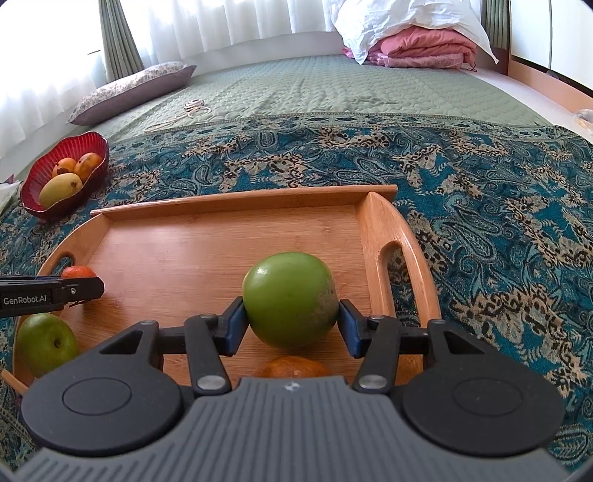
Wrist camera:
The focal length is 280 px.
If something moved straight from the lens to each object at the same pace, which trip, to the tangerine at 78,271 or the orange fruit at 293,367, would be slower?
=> The tangerine.
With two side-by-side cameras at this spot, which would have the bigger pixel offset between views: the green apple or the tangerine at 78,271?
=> The green apple.
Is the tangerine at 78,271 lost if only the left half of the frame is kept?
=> No.
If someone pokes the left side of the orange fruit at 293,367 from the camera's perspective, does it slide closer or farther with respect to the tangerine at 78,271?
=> Farther.
